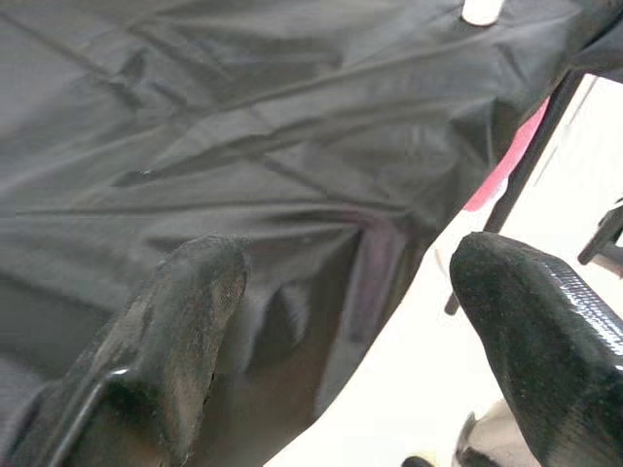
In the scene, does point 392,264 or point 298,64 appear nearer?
point 392,264

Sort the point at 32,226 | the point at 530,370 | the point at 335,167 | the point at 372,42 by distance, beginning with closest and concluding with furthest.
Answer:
the point at 530,370, the point at 32,226, the point at 335,167, the point at 372,42

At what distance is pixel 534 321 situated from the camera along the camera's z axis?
0.222ft

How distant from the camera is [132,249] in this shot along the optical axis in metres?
0.121

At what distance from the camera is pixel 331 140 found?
17.0 centimetres

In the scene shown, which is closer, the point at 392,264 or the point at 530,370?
the point at 530,370

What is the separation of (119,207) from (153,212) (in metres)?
0.011

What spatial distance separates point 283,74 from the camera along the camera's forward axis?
18.7 cm

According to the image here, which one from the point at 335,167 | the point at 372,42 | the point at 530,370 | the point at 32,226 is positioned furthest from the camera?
the point at 372,42

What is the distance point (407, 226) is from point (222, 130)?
8.3cm

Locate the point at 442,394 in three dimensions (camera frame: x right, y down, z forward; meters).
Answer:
(0.260, 0.322, 0.801)

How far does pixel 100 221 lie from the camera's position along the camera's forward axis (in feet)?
0.408

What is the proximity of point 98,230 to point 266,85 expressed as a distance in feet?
0.326

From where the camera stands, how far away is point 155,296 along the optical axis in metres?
0.067

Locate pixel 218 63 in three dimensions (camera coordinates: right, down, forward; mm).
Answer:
(-44, -79, 184)

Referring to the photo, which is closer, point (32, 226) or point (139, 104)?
point (32, 226)

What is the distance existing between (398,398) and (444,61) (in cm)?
72.7

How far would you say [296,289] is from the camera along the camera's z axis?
0.130 m

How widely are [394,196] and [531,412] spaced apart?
0.327ft

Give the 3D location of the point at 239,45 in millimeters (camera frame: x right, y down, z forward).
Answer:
(-36, -93, 194)

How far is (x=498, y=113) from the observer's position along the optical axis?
195 mm

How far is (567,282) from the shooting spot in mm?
67

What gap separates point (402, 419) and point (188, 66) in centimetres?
77.1
